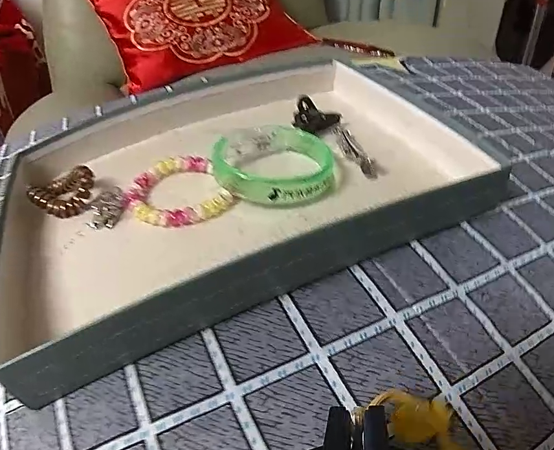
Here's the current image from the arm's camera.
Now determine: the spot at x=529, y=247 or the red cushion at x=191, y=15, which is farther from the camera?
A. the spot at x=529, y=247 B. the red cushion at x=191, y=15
B
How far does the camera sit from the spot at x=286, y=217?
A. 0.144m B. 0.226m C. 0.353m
B
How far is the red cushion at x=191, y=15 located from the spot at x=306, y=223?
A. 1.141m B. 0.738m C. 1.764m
B
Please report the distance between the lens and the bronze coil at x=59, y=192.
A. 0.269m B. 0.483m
A
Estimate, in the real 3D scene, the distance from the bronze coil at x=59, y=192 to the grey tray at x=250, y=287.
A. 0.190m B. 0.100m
A
